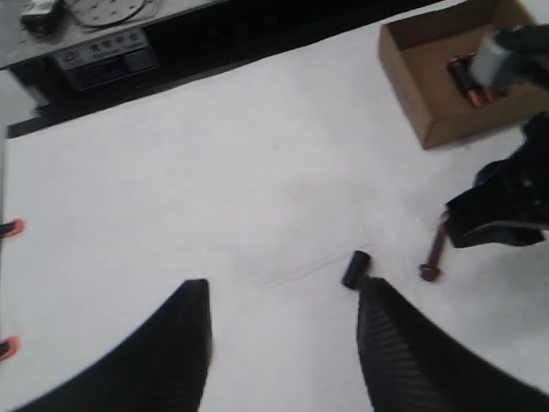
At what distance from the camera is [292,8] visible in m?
0.593

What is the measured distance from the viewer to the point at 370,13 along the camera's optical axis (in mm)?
589

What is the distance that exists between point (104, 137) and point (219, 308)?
296 millimetres

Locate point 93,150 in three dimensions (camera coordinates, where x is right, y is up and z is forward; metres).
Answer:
(-0.239, 0.074, 0.589)

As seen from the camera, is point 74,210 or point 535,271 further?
point 74,210

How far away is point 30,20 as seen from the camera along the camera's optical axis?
23.72 inches

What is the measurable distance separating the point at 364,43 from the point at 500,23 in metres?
0.161

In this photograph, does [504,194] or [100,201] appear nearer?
[504,194]

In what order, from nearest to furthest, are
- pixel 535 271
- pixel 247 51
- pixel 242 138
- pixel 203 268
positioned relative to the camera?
1. pixel 535 271
2. pixel 203 268
3. pixel 242 138
4. pixel 247 51

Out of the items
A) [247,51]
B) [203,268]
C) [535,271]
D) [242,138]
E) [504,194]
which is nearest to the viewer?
[504,194]

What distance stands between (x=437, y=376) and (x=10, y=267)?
0.572 m

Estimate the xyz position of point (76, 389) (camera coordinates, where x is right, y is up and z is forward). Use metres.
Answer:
(-0.030, -0.028, 0.070)

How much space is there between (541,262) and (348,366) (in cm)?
19.9

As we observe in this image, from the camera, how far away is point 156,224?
1.691 ft

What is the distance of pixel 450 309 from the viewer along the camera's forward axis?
40.7 centimetres

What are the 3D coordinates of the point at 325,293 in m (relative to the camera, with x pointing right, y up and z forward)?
(0.050, -0.085, 0.438)

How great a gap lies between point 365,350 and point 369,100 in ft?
1.499

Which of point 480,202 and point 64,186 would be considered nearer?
point 480,202

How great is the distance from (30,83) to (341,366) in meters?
0.552

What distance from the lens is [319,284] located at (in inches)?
17.44

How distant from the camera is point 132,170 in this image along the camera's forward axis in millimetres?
559

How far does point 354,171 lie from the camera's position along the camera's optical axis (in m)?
0.489

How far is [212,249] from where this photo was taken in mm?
485
